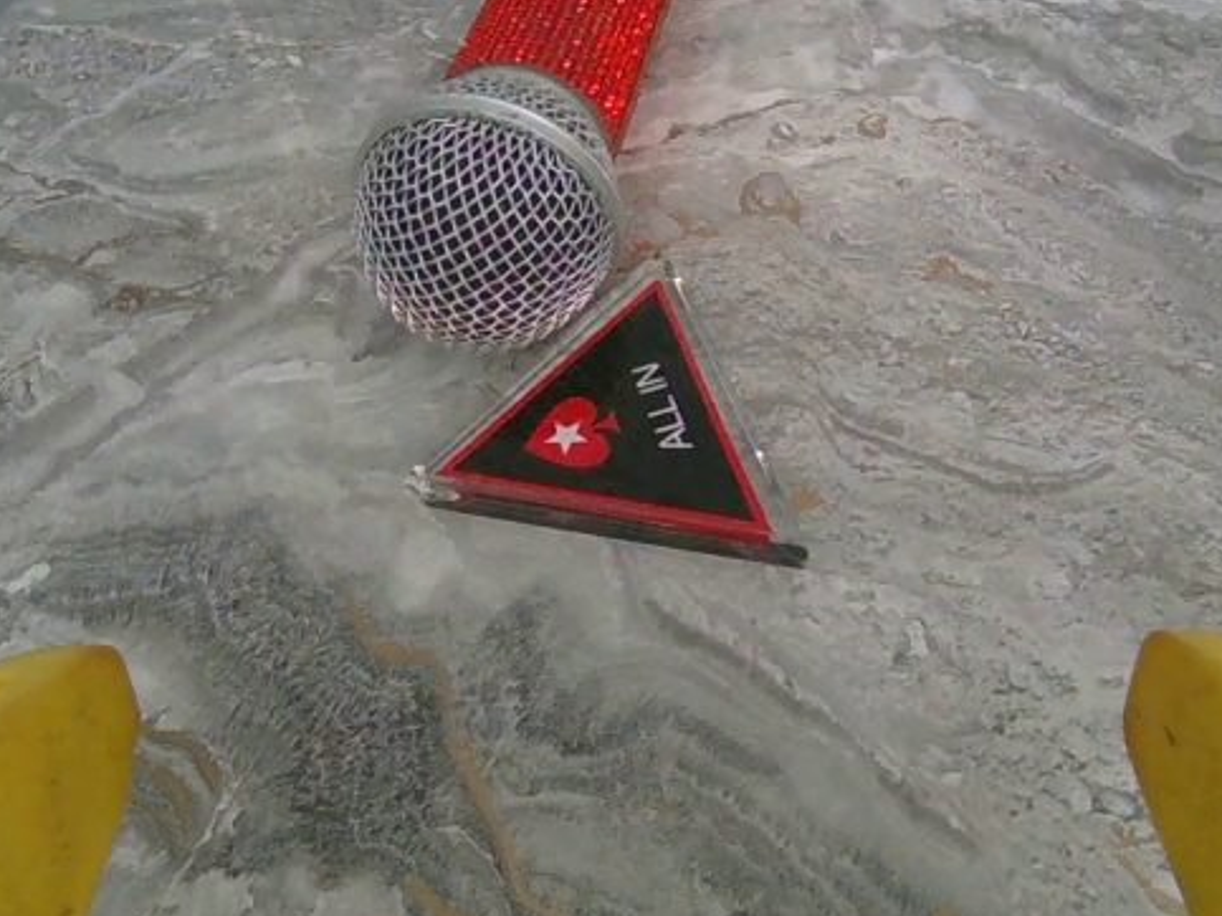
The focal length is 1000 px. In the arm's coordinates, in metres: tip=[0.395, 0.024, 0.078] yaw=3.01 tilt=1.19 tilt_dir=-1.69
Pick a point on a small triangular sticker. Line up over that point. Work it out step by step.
Small triangular sticker: pixel (616, 441)
Going straight down, the gripper lands at: (626, 859)
Error right in the picture ≈ -0.001 m
Error up in the picture ≈ 0.065 m
Picture right, in the arm's axes = (cos(yaw), sin(yaw)) = (cos(3.01), sin(3.01)) = (-0.991, 0.131)
Picture up, in the arm's axes = (-sin(yaw), cos(yaw)) = (-0.131, -0.991)
Move = error right · picture right + error up · picture up = -0.001 · (-0.991, 0.131) + 0.065 · (-0.131, -0.991) = (-0.008, -0.065) m
New position = tip + move = (0.395, 0.024) + (-0.008, -0.065) = (0.387, -0.041) m
Distance to move = √((-0.008)² + (-0.065)²) = 0.065 m
Lined up before the move (within 0.02 m)? 0.065 ≥ 0.02, so no
